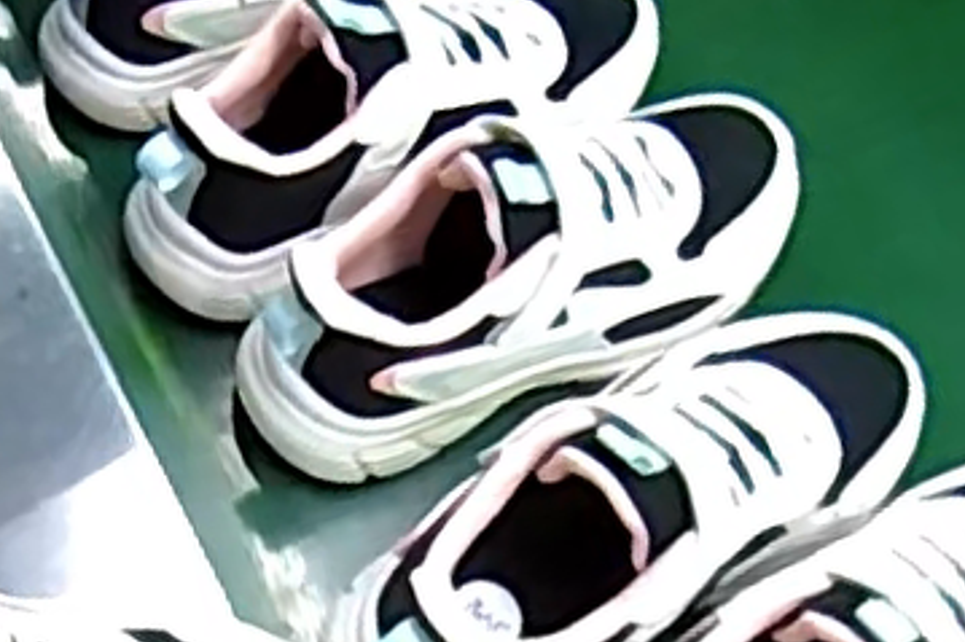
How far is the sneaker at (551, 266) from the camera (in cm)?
64.3
